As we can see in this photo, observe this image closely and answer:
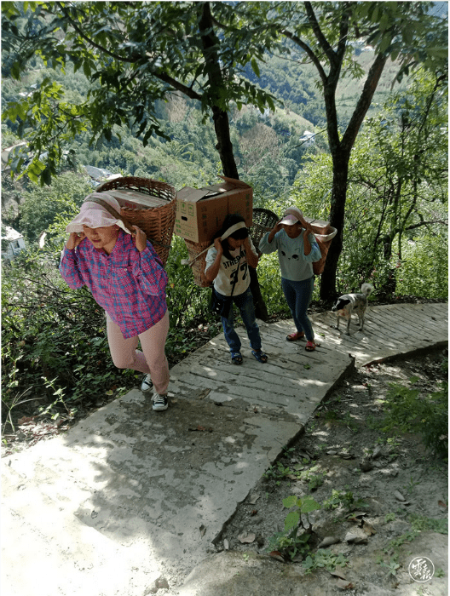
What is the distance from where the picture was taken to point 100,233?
10.2 feet

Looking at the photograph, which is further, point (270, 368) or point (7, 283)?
point (7, 283)

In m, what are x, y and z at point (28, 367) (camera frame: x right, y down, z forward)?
(-2.29, 0.81, 4.93)

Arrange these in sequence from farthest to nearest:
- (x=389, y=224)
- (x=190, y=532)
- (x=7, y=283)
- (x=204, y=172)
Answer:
(x=389, y=224) → (x=204, y=172) → (x=7, y=283) → (x=190, y=532)

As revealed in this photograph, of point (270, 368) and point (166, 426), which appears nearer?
point (166, 426)

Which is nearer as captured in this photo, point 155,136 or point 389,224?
point 155,136

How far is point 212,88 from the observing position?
411 centimetres

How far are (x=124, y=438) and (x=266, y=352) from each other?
6.92 feet

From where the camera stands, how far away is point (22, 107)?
430cm

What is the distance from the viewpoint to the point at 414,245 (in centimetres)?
1404

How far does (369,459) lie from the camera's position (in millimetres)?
3145

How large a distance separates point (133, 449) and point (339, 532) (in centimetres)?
176

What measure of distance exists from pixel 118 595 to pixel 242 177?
8.95m

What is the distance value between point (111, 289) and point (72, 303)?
2619mm

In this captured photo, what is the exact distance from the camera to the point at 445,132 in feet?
23.8

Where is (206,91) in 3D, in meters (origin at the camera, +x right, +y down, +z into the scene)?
(-0.18, -2.04, 4.18)

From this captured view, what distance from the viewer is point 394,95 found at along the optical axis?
798 cm

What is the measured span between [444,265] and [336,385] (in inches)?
304

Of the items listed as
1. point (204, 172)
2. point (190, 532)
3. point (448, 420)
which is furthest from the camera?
point (204, 172)

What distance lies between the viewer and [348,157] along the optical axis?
6.73 meters

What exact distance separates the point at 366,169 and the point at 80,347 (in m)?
7.10

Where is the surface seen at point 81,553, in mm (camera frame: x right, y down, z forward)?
(-855, 1526, 2518)

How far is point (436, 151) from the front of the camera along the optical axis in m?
7.32
